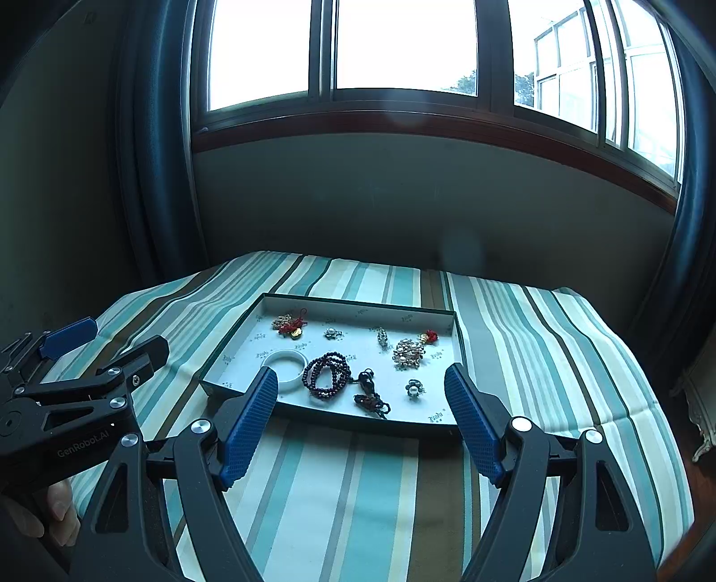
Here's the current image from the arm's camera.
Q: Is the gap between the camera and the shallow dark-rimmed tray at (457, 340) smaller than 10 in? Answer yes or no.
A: no
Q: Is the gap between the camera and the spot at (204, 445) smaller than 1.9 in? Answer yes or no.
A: no
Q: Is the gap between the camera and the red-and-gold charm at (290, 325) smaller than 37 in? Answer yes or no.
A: yes
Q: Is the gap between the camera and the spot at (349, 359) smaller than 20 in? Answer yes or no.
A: yes
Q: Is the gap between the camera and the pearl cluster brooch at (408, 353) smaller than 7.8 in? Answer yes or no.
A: no
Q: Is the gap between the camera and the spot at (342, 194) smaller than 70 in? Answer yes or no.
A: yes
